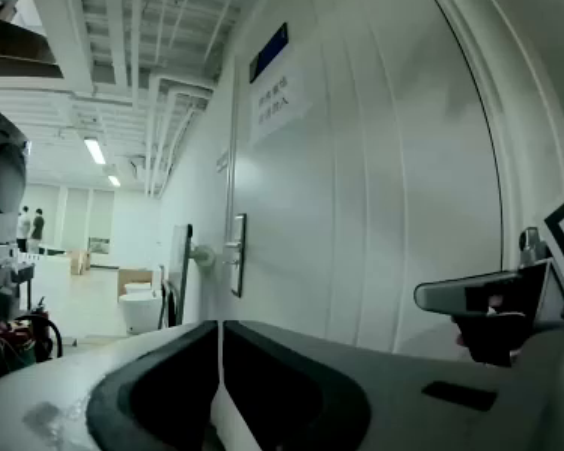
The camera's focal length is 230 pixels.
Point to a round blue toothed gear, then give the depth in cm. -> not in frame
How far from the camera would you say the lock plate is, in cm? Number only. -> 86.1
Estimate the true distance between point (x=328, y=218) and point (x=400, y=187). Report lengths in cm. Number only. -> 17.8
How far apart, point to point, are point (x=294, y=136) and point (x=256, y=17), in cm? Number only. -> 84.8
